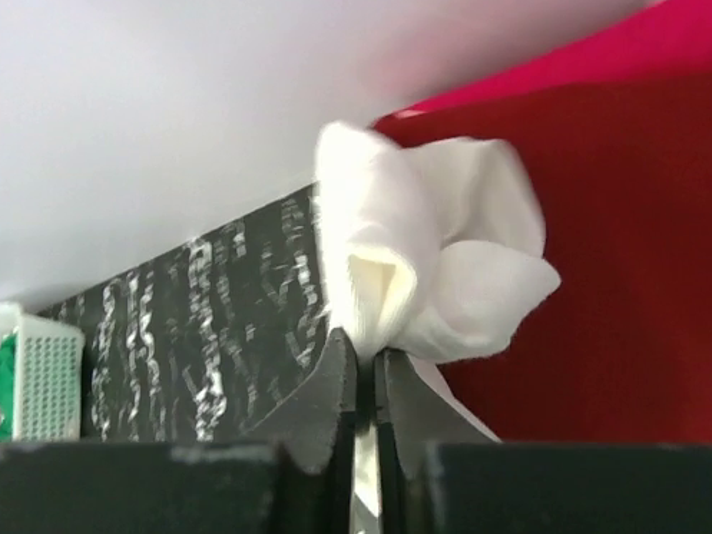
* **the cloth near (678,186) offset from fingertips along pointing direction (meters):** 0.110
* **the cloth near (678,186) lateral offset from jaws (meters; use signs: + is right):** +0.142
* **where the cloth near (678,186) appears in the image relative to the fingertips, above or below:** above
